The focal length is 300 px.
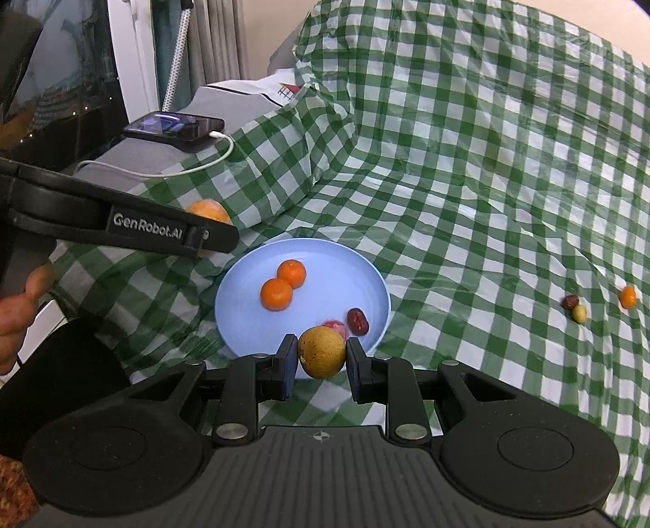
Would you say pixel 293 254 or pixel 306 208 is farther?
pixel 306 208

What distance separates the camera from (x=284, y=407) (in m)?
0.275

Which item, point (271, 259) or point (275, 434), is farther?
point (271, 259)

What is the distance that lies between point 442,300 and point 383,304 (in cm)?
8.8

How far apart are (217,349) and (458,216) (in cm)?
43.6

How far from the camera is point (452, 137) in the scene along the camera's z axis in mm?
533

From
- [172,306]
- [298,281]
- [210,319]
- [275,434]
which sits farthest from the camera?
[298,281]

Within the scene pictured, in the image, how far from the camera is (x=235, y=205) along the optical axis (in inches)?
15.27

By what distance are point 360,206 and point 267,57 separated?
29.36 inches

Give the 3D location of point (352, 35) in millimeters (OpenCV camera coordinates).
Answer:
(64, -509, 510)

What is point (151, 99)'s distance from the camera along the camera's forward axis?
82.4 cm

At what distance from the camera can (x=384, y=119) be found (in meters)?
0.572

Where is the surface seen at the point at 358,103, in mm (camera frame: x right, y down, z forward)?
(78, -363, 583)

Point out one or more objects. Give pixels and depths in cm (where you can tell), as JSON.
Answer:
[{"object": "red date", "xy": [358, 321], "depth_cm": 32.9}, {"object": "small brownish-yellow round fruit", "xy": [321, 352], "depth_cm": 12.5}, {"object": "pink fruit", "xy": [336, 327]}, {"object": "orange", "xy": [208, 212]}, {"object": "blue plate", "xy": [239, 284], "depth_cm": 36.7}]

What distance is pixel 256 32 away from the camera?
0.786 metres

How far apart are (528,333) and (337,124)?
0.500 meters

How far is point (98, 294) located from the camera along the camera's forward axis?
229mm

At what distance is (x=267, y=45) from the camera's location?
80.8 cm
